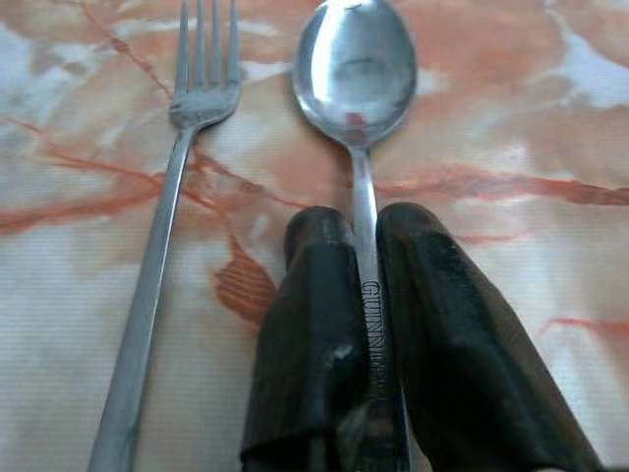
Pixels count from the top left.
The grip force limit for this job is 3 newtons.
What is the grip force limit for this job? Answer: 3 newtons
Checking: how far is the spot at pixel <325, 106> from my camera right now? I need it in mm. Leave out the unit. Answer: 131
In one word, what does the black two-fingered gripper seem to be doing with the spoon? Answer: Grasping
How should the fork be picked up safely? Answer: Hold it by the handle and keep clear of the pointed tines.
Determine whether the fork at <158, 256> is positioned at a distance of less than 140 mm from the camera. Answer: Yes
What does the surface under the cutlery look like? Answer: Orange and white marble pattern
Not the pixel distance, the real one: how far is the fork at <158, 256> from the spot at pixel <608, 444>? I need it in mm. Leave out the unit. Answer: 106
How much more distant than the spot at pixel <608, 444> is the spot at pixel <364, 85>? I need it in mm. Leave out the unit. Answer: 52
